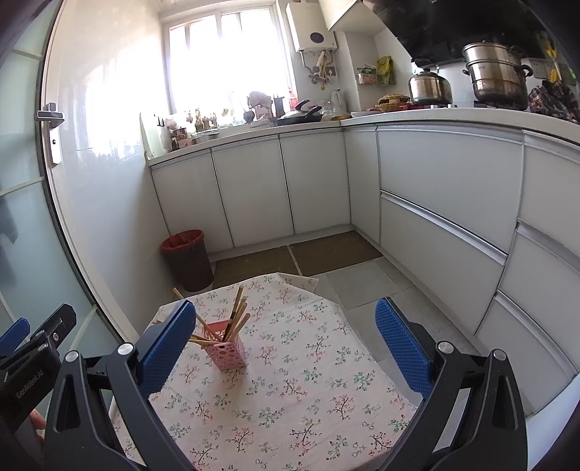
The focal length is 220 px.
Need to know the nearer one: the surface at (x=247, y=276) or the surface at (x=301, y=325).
The surface at (x=301, y=325)
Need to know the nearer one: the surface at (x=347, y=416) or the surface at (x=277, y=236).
The surface at (x=347, y=416)
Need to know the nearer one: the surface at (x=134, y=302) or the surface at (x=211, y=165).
The surface at (x=134, y=302)
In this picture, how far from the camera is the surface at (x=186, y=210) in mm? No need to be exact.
1265 mm
